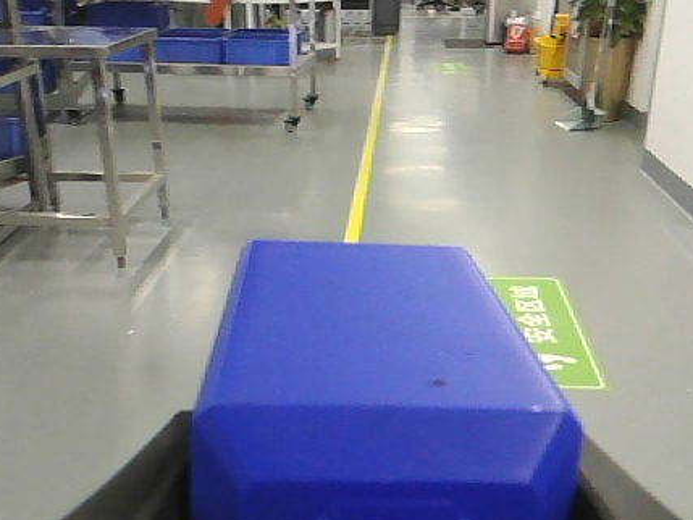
[request] Check: the bright-blue block near (369, 394) nearer than 0.2 feet to camera? Return a boolean.
[reply] False
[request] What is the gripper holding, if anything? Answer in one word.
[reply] Block
[request] Estimate the distance between the camera and the point at (220, 215).
[reply] Maybe 11.3 feet.
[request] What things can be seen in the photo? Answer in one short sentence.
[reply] There is a blue block, a gray floor with a yellow line and a green sign, metal tables and racks, blue bins, a yellow cart and a plant.
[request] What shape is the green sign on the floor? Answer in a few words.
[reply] A rectangle
